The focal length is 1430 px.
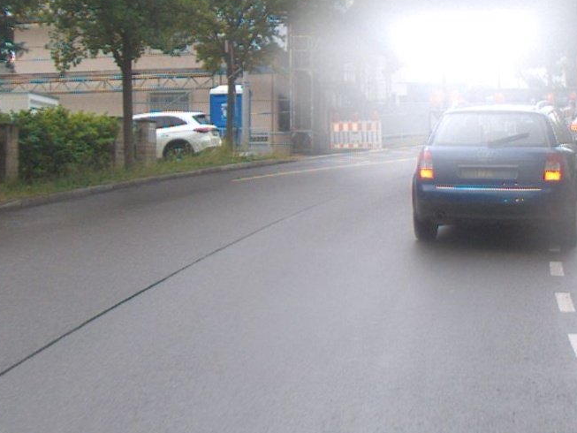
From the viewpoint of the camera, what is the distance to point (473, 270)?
13.2 meters

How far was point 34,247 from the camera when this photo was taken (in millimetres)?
15058

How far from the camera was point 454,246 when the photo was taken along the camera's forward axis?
1493 centimetres

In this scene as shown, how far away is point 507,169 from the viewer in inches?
548

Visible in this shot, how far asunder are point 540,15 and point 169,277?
4599 cm

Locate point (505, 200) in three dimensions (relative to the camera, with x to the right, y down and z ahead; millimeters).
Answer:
(2110, -154, 13864)

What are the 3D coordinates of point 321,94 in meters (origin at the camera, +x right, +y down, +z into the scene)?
(1.35, -4.73, 58.22)

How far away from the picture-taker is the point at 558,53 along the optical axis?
61.6 meters

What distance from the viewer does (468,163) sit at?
14.0 m

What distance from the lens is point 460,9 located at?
4930 centimetres

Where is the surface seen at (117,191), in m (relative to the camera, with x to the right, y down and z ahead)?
(-2.94, -0.43, 24.67)

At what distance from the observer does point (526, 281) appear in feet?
40.1

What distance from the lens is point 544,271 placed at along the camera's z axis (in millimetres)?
12816
